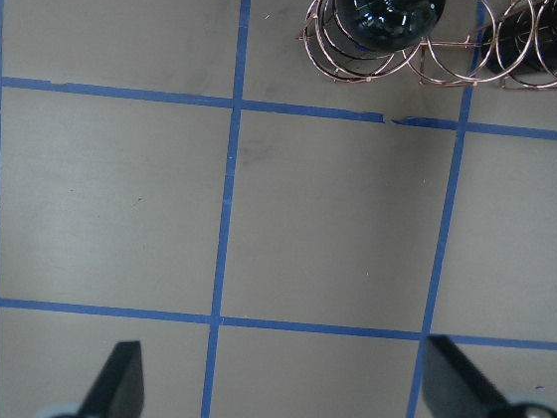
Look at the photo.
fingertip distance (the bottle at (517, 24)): 367 mm
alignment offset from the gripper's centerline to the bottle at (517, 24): right by 218 mm and up by 168 mm
